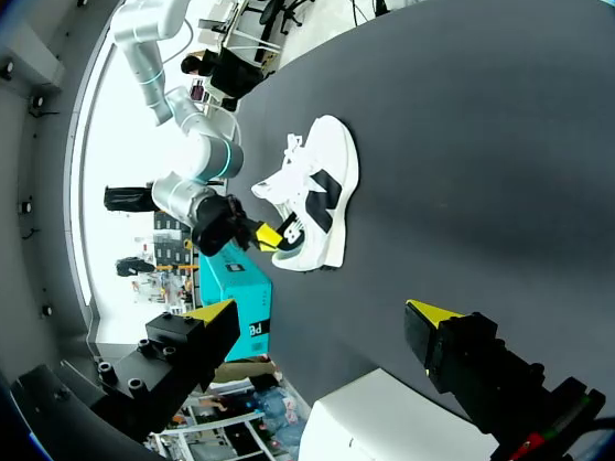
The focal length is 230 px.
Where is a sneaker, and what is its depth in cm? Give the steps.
Pixel: (315, 183)
Edge pixels: (258, 182), (349, 200)
Span in the image = √((349 − 258)² + (200 − 182)²) = 93 px
Physical span ≈ 15.8 cm
Depth = focal length × physical span ÷ span in the image = 230 × 15.8 ÷ 93 = 39.1 cm
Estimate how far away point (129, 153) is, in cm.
221.0
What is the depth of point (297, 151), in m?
0.39
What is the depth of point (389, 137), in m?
0.35
